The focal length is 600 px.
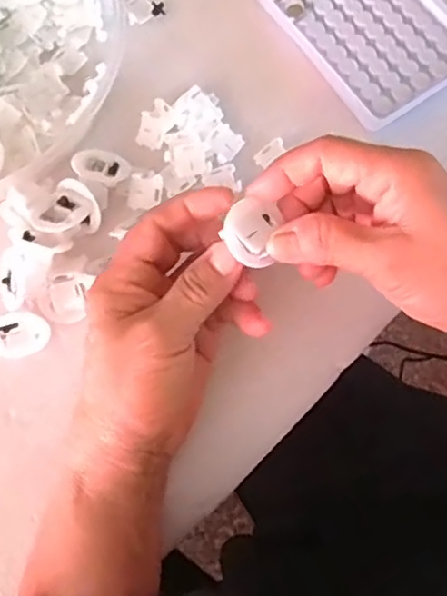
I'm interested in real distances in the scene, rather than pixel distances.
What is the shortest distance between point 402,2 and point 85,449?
0.331m

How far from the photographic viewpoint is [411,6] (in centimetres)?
37.5

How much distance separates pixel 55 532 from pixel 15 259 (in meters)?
0.142

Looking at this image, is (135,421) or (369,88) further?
(369,88)

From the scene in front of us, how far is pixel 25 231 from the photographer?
33.4 cm

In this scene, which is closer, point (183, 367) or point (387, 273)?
point (387, 273)

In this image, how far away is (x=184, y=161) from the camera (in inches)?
14.04

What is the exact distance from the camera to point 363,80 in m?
0.363

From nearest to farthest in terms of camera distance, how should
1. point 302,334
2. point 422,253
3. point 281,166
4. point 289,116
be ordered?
point 422,253 → point 281,166 → point 302,334 → point 289,116

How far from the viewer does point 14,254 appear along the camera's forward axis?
334 millimetres

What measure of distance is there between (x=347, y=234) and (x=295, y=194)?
4.2 cm

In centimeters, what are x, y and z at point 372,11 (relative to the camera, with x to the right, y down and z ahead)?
(9.7, -18.8, 37.6)

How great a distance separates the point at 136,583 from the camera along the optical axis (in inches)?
11.13

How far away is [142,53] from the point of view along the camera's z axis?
0.389 m

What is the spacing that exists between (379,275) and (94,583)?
0.176m

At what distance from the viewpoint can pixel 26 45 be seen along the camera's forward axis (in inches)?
15.11

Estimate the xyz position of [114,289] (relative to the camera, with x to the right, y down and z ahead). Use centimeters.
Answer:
(-5.1, -0.5, 28.5)

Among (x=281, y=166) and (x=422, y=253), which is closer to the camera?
(x=422, y=253)

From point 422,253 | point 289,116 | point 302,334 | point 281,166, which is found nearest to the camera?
point 422,253

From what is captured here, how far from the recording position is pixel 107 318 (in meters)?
0.280

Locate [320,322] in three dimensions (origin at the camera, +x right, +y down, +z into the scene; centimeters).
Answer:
(5.3, 1.3, 33.0)

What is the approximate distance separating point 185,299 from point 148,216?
47mm

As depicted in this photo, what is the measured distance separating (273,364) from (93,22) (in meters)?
0.246
